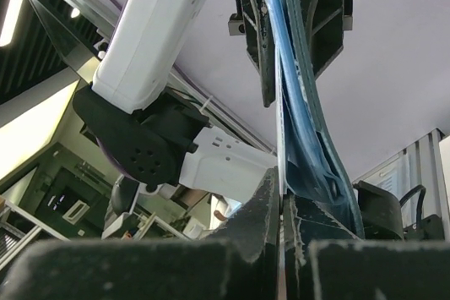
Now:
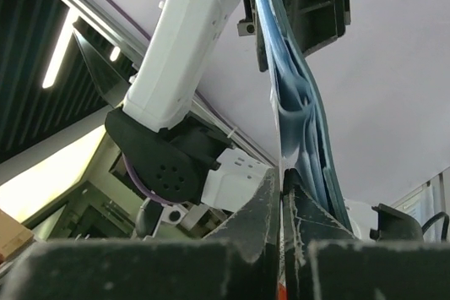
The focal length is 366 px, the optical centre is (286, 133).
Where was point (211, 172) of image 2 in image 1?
[188, 155]
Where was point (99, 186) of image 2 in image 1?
[70, 147]
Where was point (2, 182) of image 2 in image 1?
out of view
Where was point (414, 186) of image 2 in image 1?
[391, 153]
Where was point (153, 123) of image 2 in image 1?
[126, 105]
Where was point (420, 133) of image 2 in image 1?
[399, 102]
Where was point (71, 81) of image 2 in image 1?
[30, 40]
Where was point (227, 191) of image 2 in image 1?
[206, 173]
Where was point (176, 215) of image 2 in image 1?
[153, 187]
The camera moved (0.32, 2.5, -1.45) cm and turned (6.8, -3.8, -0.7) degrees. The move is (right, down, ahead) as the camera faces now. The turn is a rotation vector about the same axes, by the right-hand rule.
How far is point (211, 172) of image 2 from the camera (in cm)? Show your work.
Match in image 1: (188, 155)
Lens distortion: small
With the camera's turn undone = (188, 155) rotated by (-6.8, 3.8, 0.7) degrees = (212, 197)
Disparity in y = 197 − 172 = 25 px
Pixels from centre = 197 − 133 = 64 px
Depth = (focal length × move down − pixels from centre × move ahead) / disparity = (366 × 2.5 − 64 × (-1.45)) / 25 = (915 − (-92.8)) / 25 = 1007.8 / 25 = 40.3 cm
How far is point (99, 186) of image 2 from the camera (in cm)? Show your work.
Match in image 1: (70, 147)
Lens distortion: small
With the camera's turn undone = (70, 147) rotated by (-6.8, 3.8, 0.7) degrees = (99, 187)
Disparity in y = 187 − 186 = 1 px, too small to triangulate
Depth by eye ≈ 460.4 cm
